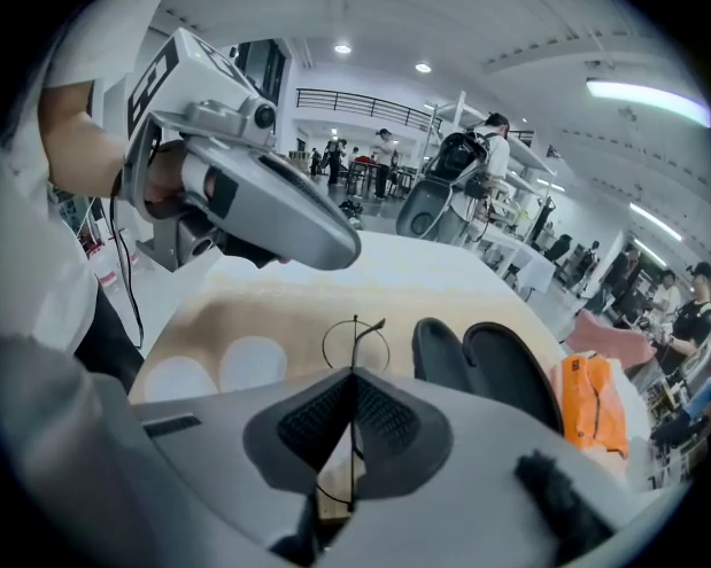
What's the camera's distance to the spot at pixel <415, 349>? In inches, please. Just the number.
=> 5.5
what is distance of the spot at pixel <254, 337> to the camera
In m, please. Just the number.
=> 0.156
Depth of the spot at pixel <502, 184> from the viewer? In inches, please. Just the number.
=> 70.6
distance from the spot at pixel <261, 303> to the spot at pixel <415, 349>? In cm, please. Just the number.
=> 17.7
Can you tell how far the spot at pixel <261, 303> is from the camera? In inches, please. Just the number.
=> 7.6
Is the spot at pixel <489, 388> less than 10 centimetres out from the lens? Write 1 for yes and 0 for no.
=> 0
